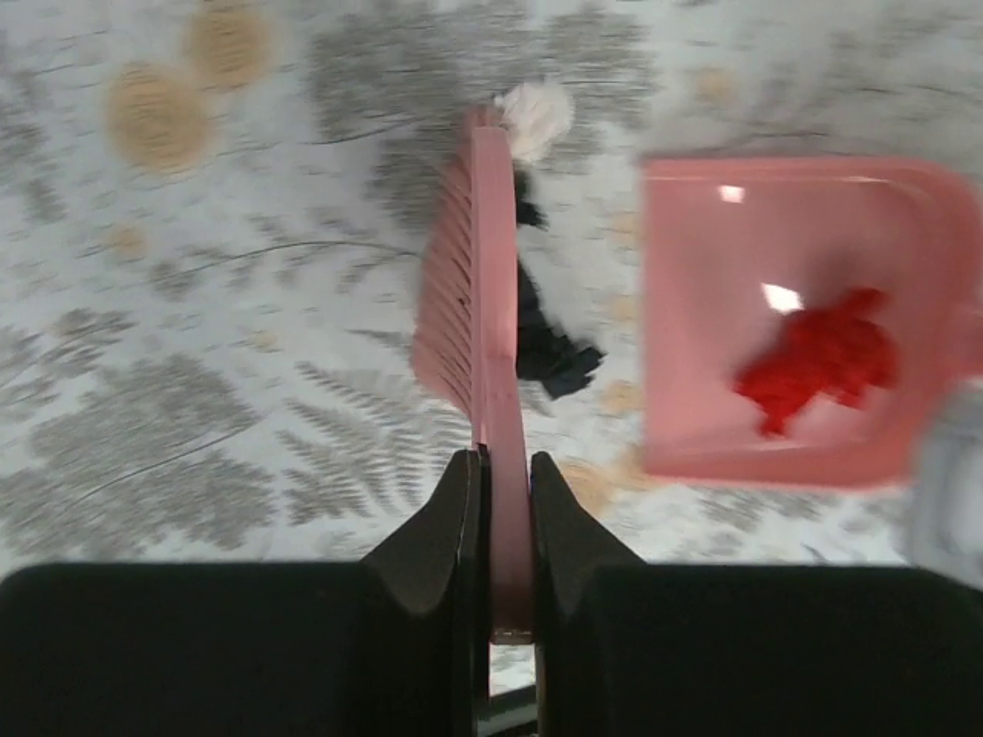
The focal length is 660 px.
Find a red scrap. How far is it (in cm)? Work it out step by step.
Pixel: (831, 360)
Edges: (739, 394), (888, 336)
Apparent size = sqrt((888 - 739)^2 + (394 - 336)^2) = 160 px
True size ≈ 6.4 cm
Distance from the camera = focal length * true size / apparent size = 660 * 6.4 / 160 = 26.4 cm
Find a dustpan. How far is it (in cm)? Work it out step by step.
Pixel: (773, 231)
Edges: (883, 483), (885, 159)
Apparent size = sqrt((885 - 883)^2 + (483 - 159)^2) = 324 px
True size ≈ 14.6 cm
Distance from the camera = focal length * true size / apparent size = 660 * 14.6 / 324 = 29.7 cm
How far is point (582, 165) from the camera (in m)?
0.262
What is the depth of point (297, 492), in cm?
32.2
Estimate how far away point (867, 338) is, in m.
0.272
